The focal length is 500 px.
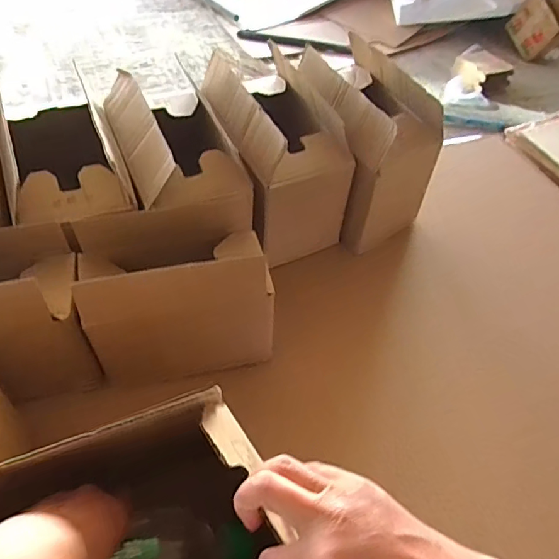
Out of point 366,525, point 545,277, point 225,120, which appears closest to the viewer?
point 366,525

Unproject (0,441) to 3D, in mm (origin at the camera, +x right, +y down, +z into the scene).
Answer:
(-238, 138, 425)

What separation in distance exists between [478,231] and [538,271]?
0.182m

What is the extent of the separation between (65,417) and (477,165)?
0.953 meters

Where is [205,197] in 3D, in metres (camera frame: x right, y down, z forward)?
(-0.085, -0.094, 0.574)

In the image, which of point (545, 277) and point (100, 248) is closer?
point (100, 248)

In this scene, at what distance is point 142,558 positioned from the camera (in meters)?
0.328

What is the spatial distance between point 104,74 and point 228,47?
2.068 feet

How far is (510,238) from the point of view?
1.077m

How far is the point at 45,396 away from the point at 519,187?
36.34 inches

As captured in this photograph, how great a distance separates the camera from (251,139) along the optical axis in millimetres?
619

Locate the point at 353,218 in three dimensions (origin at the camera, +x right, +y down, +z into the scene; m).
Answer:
(0.106, -0.087, 0.717)

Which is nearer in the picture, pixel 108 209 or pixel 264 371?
pixel 108 209

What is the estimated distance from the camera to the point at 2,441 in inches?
16.94

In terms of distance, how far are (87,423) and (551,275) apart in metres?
0.885

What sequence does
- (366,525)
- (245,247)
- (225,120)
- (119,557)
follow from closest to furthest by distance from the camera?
(366,525)
(119,557)
(245,247)
(225,120)

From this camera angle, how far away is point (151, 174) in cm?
57.1

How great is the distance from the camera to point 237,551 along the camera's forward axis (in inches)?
14.52

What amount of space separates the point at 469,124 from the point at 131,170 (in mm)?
2215

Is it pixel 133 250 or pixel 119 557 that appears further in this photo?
pixel 133 250

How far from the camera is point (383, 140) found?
0.617 m

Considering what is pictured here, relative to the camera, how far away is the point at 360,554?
249 mm

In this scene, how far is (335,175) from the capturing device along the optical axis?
64.6 cm
